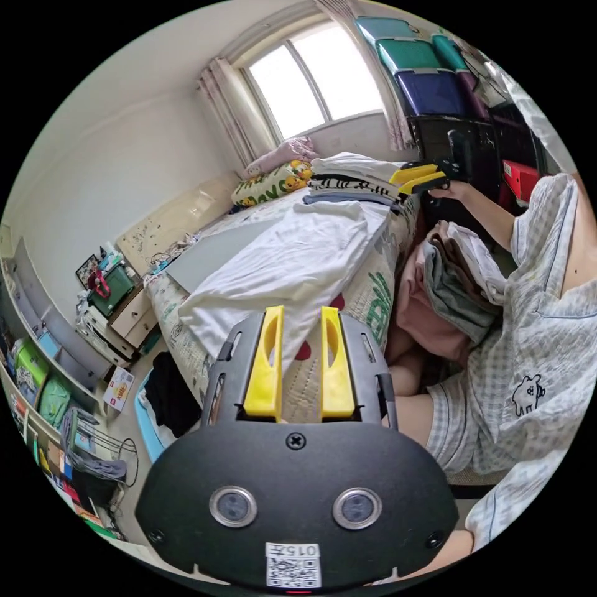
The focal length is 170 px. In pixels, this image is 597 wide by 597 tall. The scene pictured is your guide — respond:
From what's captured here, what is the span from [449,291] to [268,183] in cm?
252.9

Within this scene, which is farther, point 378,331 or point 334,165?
point 334,165

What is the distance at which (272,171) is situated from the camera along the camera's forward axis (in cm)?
213.4

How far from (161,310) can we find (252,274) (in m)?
0.76

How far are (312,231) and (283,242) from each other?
0.379 ft

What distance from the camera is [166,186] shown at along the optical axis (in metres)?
2.21

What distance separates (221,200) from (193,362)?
3.85 metres

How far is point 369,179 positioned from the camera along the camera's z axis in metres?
0.78

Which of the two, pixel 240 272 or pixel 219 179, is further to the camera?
pixel 219 179

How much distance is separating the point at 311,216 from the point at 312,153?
2.26 meters

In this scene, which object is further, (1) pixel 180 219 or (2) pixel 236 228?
(1) pixel 180 219

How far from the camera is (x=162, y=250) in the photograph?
2.44m

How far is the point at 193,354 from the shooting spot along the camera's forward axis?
1.316ft

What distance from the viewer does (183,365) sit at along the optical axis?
0.42 m

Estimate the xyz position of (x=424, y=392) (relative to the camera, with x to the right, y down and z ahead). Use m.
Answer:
(0.520, 0.368, 0.560)

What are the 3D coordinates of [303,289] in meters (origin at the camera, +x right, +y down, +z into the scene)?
(0.007, -0.031, 0.365)

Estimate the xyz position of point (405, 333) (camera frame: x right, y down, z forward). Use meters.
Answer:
(0.480, 0.132, 0.698)

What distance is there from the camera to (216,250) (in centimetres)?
106.7

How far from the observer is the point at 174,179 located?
88.93 inches

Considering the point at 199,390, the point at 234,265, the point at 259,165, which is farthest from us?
the point at 259,165

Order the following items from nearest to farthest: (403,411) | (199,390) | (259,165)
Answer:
(199,390) < (403,411) < (259,165)

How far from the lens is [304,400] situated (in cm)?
26.3

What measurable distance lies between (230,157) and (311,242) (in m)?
4.00
